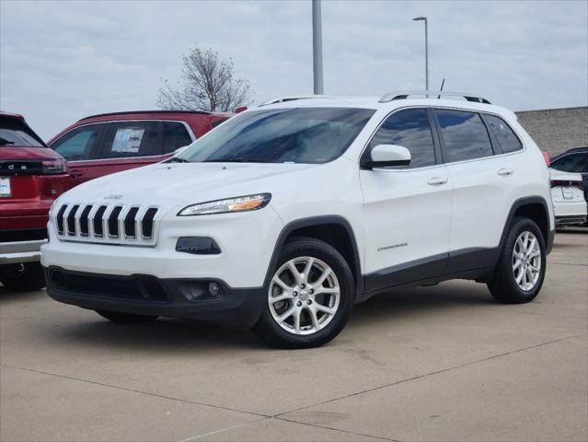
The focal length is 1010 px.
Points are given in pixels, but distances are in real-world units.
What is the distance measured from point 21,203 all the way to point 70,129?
3.51 metres

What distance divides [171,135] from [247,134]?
390 cm

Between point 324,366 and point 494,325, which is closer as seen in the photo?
point 324,366

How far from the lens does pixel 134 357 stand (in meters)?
6.60

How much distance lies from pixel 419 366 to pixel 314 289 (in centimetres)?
94

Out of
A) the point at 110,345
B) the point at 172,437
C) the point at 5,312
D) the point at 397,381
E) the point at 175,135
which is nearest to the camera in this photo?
the point at 172,437

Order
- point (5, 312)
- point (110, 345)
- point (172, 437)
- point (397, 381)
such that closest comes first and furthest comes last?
point (172, 437), point (397, 381), point (110, 345), point (5, 312)

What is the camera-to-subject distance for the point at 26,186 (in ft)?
29.3

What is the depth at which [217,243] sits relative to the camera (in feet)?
20.8

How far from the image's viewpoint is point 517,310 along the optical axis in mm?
8484

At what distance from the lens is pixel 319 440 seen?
461 cm

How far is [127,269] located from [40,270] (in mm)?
3891

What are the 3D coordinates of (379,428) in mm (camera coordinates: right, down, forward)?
(406, 985, 4805)

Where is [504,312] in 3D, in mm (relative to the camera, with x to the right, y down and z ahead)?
(1747, 759, 8391)

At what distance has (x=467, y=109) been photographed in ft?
28.2

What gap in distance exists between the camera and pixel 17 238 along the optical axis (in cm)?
870

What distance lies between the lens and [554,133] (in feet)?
144

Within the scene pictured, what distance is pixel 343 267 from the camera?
685 cm

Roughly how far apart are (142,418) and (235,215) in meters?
1.72

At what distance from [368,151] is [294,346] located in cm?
157

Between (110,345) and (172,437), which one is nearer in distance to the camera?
(172,437)

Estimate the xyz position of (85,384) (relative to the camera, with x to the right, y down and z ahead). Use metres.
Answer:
(-1.20, 0.94, 5.81)
